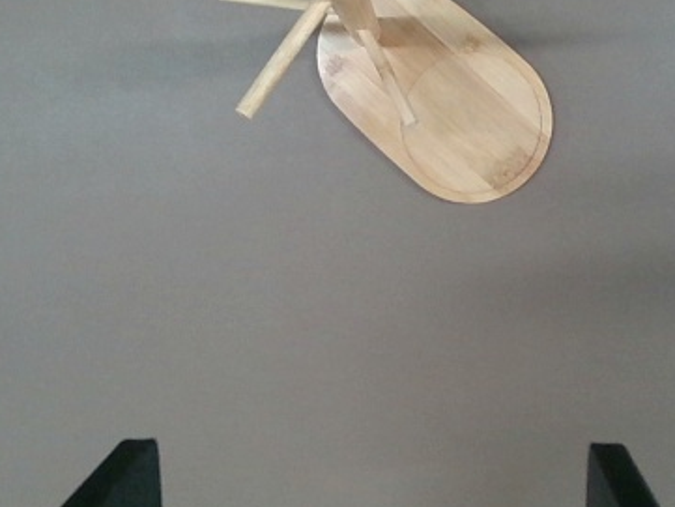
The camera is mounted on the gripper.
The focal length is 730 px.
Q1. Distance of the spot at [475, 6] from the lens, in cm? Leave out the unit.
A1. 59.6

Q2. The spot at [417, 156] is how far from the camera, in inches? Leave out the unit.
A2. 24.2

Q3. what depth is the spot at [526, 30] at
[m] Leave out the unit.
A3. 0.595

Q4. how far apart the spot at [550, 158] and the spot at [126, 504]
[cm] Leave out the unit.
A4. 53.4

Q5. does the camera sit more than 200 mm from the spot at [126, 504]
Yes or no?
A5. no

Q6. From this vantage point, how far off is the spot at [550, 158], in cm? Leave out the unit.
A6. 61.2

